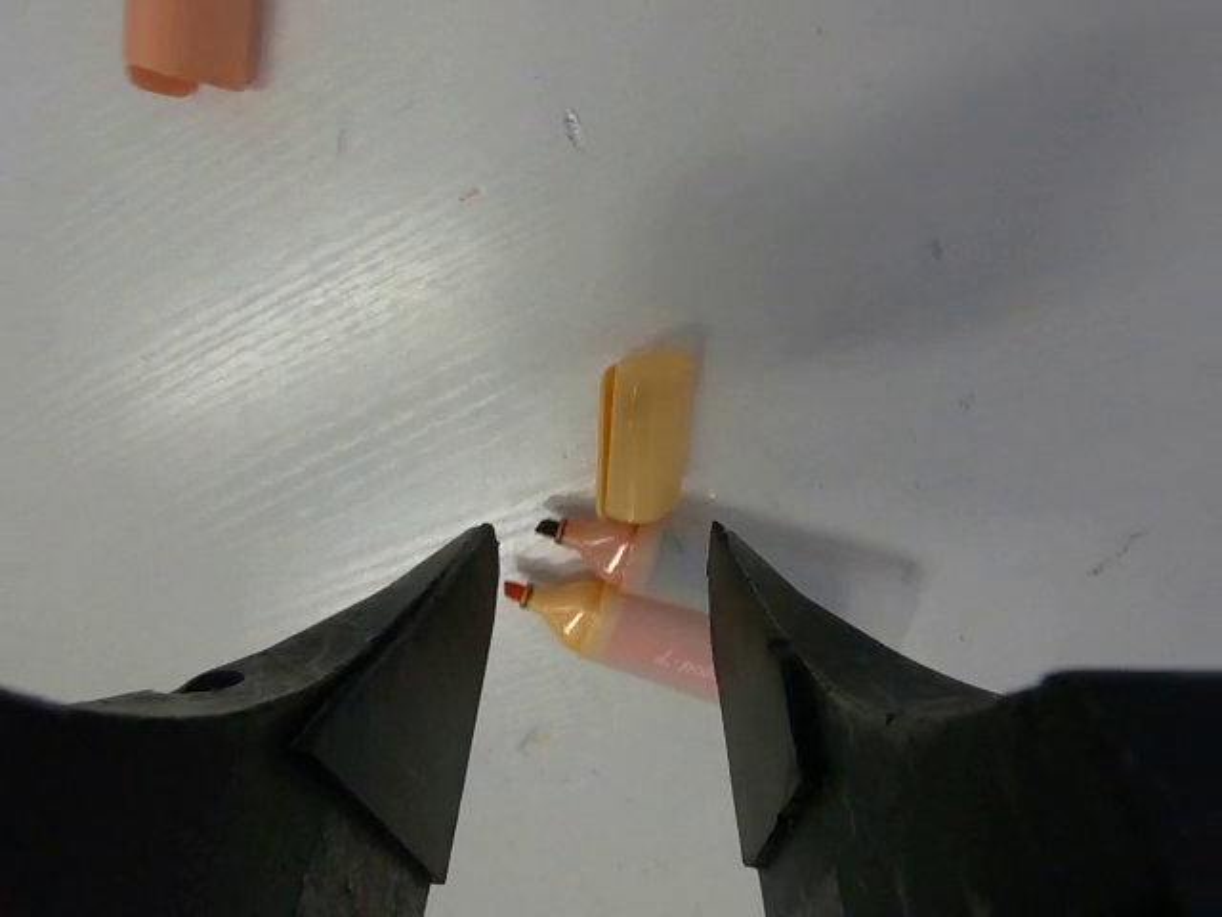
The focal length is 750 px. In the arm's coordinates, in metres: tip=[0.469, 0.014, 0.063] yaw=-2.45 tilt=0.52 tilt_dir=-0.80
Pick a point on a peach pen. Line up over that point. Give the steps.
Peach pen: pixel (646, 639)
Spot straight below the gripper: (613, 480)
Error right in the image ≈ 0.008 m
Error up in the image ≈ -0.050 m
Image right, in the arm's axes = (cos(yaw), sin(yaw)) = (cos(-2.45), sin(-2.45)) = (-0.770, -0.638)
Image up, in the arm's axes = (-sin(yaw), cos(yaw)) = (0.638, -0.770)
Move = error right * image right + error up * image up = 0.008 * (-0.770, -0.638) + (-0.050) * (0.638, -0.770) = (-0.038, 0.033) m
Target = tip + move = (0.469, 0.014) + (-0.038, 0.033) = (0.431, 0.047) m
Length of the move = sqrt((-0.038)^2 + 0.033^2) = 0.050 m
Lined up before the move (within 0.02 m)? 0.050 >= 0.02, so no
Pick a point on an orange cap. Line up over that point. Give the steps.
Orange cap: pixel (184, 46)
Spot straight below the gripper: (613, 480)
Error right in the image ≈ -0.087 m
Error up in the image ≈ 0.094 m
Image right, in the arm's axes = (cos(yaw), sin(yaw)) = (cos(-2.45), sin(-2.45)) = (-0.770, -0.638)
Image up, in the arm's axes = (-sin(yaw), cos(yaw)) = (0.638, -0.770)
Move = error right * image right + error up * image up = -0.087 * (-0.770, -0.638) + 0.094 * (0.638, -0.770) = (0.127, -0.017) m
Target = tip + move = (0.469, 0.014) + (0.127, -0.017) = (0.596, -0.003) m
Length of the move = sqrt(0.127^2 + (-0.017)^2) = 0.128 m
Lined up before the move (within 0.02 m)? 0.128 >= 0.02, so no
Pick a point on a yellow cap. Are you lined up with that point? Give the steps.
Yellow cap: pixel (646, 400)
Spot straight below the gripper: (613, 480)
Error right in the image ≈ 0.008 m
Error up in the image ≈ 0.019 m
Image right, in the arm's axes = (cos(yaw), sin(yaw)) = (cos(-2.45), sin(-2.45)) = (-0.770, -0.638)
Image up, in the arm's axes = (-sin(yaw), cos(yaw)) = (0.638, -0.770)
Move = error right * image right + error up * image up = 0.008 * (-0.770, -0.638) + 0.019 * (0.638, -0.770) = (0.006, -0.020) m
Target = tip + move = (0.469, 0.014) + (0.006, -0.020) = (0.475, -0.006) m
Length of the move = sqrt(0.006^2 + (-0.020)^2) = 0.021 m
Lined up (within 0.02 m)? 0.021 >= 0.02, so no
